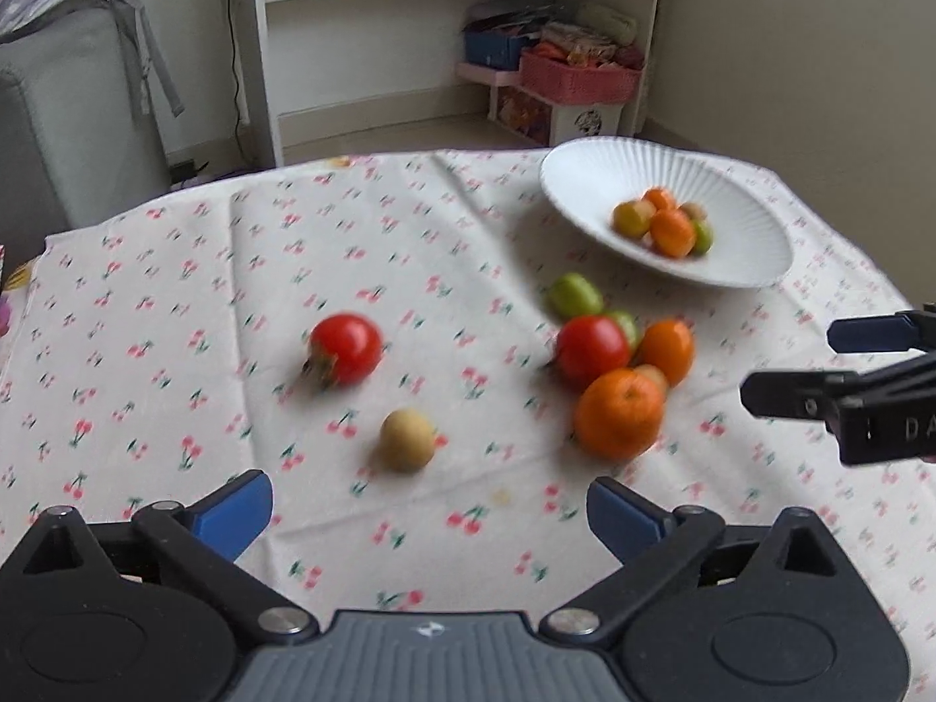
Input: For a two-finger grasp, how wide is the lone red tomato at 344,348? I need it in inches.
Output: Close to 1.5in.
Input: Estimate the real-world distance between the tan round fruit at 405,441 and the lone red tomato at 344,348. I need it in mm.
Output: That's roughly 58mm.
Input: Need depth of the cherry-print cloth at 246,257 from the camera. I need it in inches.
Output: 12.8in.
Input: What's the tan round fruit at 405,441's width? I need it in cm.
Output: About 2.5cm across.
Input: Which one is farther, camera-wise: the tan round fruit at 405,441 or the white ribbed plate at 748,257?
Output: The white ribbed plate, by depth.
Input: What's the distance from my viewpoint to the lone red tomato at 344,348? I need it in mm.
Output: Somewhere near 239mm.
